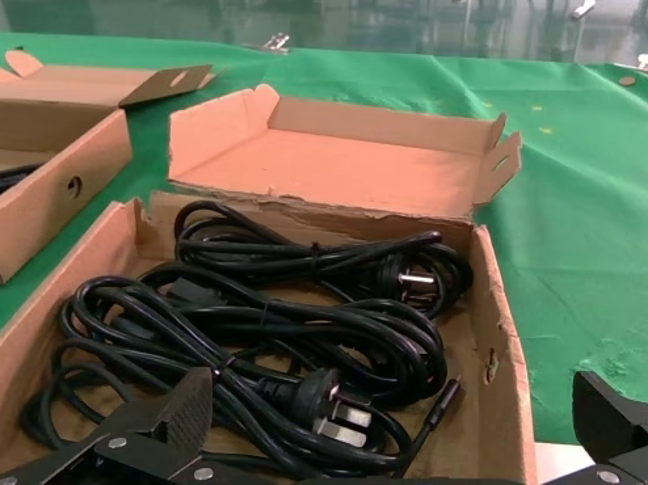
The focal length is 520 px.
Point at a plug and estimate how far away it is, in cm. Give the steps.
Pixel: (314, 403)
Edge pixels: (261, 379), (371, 417)
Size in pixels = sqrt((371 - 261)**2 + (417 - 379)**2) = 116 px
Real size ~ 5.7 cm
Distance = focal length * real size / size in pixels = 520 * 5.7 / 116 = 25.6 cm
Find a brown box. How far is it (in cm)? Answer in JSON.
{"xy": [51, 114], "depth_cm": 47.1}
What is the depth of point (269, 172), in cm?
43.9
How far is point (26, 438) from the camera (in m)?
0.249
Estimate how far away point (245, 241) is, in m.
0.349
